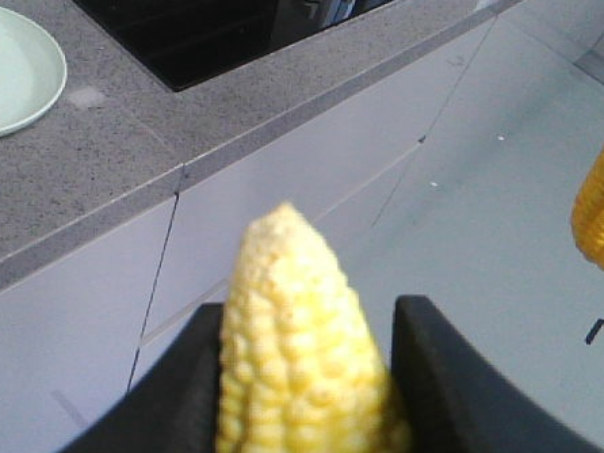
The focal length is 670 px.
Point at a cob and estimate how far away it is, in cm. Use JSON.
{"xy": [313, 441], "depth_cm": 8.0}
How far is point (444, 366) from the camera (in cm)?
8.8
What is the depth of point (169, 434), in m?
0.075
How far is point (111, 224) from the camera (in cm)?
64.2
